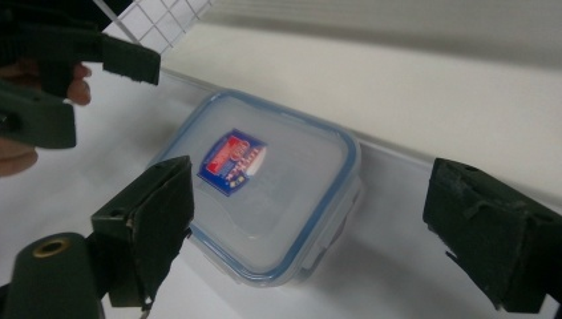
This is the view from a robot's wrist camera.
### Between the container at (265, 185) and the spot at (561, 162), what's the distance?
14.9 cm.

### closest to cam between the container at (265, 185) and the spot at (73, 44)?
The container at (265, 185).

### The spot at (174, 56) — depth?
32.7 cm.

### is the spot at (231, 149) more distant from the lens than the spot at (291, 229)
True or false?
True.

